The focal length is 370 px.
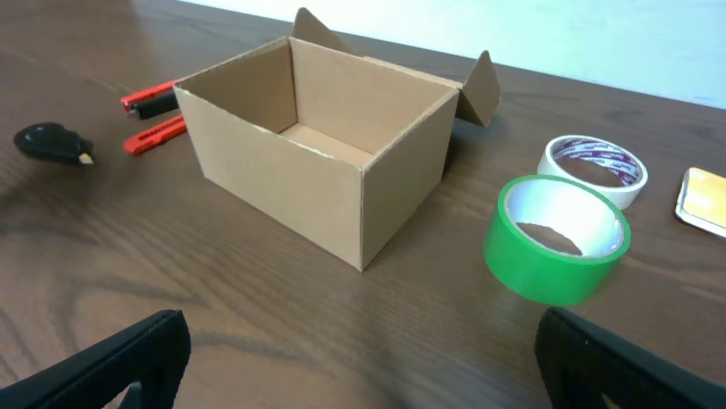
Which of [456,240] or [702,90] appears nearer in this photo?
[456,240]

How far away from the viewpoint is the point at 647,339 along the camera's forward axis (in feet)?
0.803

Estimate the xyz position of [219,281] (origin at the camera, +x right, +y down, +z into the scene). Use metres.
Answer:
(-0.105, 0.059, 0.276)

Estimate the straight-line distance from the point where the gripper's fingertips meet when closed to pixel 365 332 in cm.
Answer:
16.1

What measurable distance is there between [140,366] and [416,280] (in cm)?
22.2

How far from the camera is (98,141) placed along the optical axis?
40.8cm

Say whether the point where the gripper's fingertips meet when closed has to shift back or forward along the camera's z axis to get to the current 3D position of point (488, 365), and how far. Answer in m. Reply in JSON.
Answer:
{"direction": "forward", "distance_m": 0.137}

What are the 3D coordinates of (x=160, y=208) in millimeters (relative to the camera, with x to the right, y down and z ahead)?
(-180, 5, 332)

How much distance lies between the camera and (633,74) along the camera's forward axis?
0.491 meters

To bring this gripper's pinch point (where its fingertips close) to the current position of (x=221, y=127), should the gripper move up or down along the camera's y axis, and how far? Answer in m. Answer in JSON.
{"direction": "up", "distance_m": 0.092}

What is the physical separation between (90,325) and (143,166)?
0.590 feet

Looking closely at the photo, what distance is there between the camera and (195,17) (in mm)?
724

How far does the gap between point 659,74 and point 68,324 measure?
68.3 centimetres

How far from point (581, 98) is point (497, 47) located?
14.6cm

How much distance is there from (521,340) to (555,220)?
4.64 inches

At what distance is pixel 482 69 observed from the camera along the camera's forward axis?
32.3cm

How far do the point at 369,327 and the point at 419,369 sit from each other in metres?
0.042

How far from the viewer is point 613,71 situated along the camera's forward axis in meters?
0.501

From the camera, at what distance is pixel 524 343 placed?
242 mm

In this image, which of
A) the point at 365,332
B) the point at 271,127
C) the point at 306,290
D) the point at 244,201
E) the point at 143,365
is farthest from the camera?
the point at 271,127

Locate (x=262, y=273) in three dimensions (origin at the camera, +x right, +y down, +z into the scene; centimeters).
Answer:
(-7.4, 5.4, 28.2)

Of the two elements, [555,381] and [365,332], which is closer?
[555,381]

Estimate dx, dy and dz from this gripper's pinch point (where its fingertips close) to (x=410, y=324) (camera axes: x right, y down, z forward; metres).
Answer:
(0.035, 0.048, 0.157)

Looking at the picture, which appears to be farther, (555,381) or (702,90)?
(702,90)

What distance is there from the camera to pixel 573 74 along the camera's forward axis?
0.527 m

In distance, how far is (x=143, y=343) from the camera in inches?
3.07

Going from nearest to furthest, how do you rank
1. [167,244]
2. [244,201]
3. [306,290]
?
[306,290] → [167,244] → [244,201]
